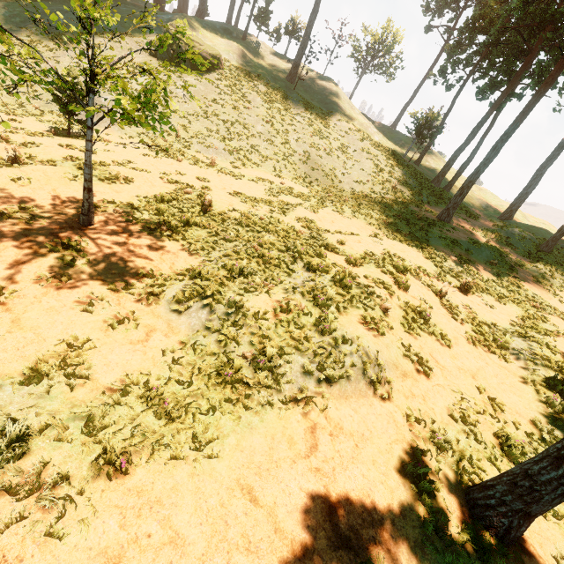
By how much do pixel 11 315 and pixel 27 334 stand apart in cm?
77

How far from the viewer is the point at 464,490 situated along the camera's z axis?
215 inches

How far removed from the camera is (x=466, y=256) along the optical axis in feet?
59.6

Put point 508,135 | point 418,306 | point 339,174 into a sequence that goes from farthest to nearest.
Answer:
point 339,174, point 508,135, point 418,306

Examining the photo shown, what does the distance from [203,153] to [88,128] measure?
1440 cm

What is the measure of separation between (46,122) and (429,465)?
26792 millimetres

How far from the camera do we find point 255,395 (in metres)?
5.86

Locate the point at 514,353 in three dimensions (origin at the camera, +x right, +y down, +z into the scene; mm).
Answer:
(8665, 2680, 10523)

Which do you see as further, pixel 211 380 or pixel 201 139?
pixel 201 139

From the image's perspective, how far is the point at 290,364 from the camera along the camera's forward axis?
6.56 metres

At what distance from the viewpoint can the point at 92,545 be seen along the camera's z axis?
332cm

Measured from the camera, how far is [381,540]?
4.29m

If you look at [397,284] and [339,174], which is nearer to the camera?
[397,284]

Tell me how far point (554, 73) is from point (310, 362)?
2513 centimetres

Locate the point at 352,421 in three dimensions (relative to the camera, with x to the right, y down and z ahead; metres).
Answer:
(1.46, 2.91, 5.88)

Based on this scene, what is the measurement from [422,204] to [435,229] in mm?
6853

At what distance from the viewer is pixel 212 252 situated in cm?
1104

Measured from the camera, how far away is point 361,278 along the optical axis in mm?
10625

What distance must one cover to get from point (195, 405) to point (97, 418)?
156cm

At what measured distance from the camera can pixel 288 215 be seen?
1547 cm

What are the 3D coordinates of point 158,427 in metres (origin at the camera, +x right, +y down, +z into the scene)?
(-2.10, 2.48, 4.79)

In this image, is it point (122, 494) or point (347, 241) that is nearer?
point (122, 494)

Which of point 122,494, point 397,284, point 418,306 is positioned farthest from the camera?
point 397,284
